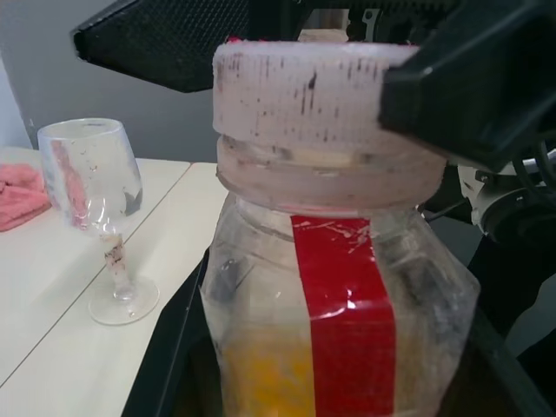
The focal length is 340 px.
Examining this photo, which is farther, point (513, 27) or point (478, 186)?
point (478, 186)

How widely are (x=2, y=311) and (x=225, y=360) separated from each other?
363mm

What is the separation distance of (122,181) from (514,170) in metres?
0.271

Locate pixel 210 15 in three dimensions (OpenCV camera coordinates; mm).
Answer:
(-15, -45, 78)

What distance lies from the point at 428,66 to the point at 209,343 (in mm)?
56

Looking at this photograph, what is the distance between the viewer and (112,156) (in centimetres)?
24.1

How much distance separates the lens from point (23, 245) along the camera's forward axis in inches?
15.98

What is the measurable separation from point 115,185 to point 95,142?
35mm

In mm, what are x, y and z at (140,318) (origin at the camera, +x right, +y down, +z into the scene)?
(-127, 100, 314)

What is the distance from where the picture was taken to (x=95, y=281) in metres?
0.354

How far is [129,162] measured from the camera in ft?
0.837

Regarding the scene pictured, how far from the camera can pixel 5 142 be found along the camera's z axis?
2.300 feet

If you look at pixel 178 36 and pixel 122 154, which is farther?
pixel 122 154

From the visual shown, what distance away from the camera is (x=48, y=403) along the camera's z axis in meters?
0.246

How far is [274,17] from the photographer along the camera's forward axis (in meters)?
0.089

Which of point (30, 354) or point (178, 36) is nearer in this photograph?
point (178, 36)

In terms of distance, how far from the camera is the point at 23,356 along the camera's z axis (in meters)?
0.277
